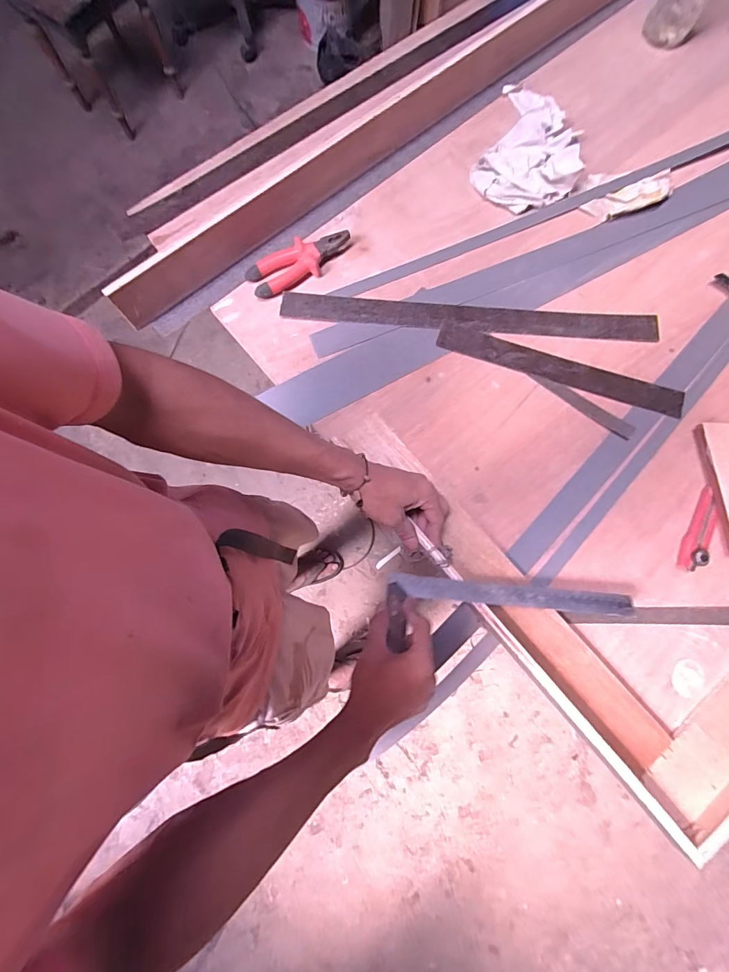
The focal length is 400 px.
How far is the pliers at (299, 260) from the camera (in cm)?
64.4
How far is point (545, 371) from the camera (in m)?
0.609
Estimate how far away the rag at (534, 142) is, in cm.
69.0
